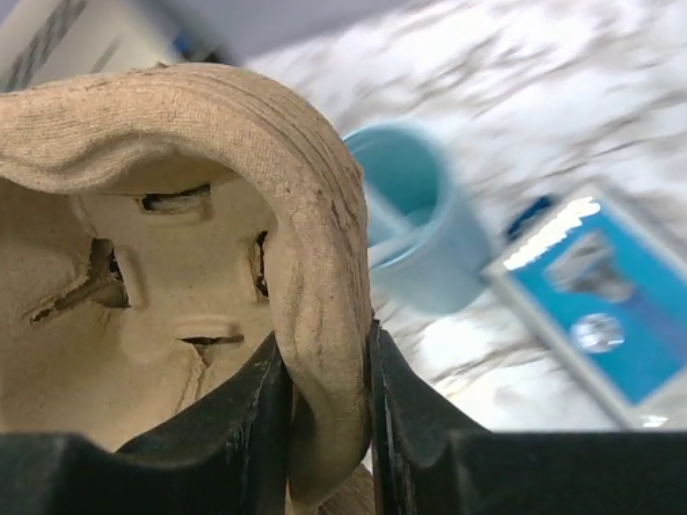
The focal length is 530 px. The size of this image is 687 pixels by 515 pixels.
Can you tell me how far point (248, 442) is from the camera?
0.08m

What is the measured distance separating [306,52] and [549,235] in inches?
14.77

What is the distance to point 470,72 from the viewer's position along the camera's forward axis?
529 millimetres

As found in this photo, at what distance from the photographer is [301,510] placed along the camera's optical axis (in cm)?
13.0

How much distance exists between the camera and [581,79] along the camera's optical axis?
0.48 m

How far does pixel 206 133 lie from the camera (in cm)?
9.9

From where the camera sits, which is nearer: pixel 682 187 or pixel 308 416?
pixel 308 416

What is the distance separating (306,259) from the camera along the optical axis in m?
0.11

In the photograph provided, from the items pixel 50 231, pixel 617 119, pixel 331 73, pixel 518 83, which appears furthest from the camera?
pixel 331 73

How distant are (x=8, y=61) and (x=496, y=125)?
0.42 metres

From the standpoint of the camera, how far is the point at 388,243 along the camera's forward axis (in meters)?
0.36

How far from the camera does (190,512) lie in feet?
0.18

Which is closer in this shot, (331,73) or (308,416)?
(308,416)

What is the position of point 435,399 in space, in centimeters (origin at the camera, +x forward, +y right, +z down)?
(9.4, 1.6, 2.5)

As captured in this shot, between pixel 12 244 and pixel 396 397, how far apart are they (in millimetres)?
110

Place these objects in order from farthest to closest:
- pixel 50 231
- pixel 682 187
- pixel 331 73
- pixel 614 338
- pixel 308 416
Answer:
pixel 331 73 → pixel 682 187 → pixel 614 338 → pixel 50 231 → pixel 308 416

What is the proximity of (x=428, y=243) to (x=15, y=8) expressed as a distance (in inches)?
14.92

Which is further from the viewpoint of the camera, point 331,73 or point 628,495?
point 331,73

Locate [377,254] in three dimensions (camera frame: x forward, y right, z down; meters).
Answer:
(0.363, 0.023, -0.002)

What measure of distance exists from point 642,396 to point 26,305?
372 millimetres

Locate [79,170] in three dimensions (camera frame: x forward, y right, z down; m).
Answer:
(0.107, -0.053, -0.017)

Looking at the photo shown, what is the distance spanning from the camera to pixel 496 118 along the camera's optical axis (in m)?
0.50

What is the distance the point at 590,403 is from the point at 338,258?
1.191ft
